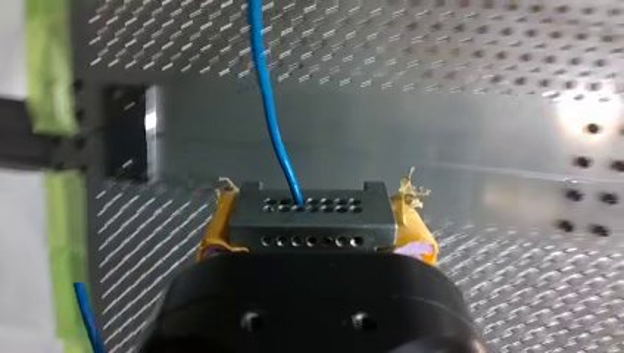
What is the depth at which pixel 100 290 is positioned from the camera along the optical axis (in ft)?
1.716

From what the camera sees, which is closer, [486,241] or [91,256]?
[486,241]

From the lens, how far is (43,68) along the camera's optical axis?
0.469 metres

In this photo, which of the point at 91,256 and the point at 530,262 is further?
the point at 91,256

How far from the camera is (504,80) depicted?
0.385 meters

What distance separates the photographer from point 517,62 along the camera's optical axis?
1.244 feet

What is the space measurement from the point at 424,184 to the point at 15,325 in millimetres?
541

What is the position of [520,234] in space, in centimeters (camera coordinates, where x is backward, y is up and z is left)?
(-41.6, -5.0, -19.7)

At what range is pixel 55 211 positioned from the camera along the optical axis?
20.03 inches

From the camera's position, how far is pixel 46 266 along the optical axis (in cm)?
53.1

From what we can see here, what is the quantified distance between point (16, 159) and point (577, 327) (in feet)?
2.034

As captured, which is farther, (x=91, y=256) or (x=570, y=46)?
(x=91, y=256)

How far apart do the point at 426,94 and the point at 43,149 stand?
41.4 centimetres

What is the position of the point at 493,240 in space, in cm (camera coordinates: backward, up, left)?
(-42.2, -5.7, -17.5)

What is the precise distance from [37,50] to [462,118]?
43.7 cm

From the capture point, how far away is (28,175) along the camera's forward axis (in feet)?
1.657

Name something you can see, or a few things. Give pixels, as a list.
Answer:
- connector (317, 221)
- blue cable (268, 111)

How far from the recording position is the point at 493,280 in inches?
16.98
